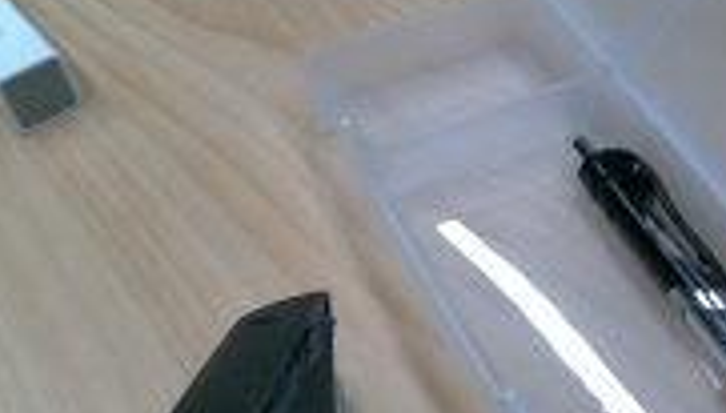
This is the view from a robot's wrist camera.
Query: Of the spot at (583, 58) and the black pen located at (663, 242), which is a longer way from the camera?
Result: spot at (583, 58)
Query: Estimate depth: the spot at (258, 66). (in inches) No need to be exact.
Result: 11
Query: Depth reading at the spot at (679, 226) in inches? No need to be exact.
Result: 8
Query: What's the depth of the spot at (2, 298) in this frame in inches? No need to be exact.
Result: 9
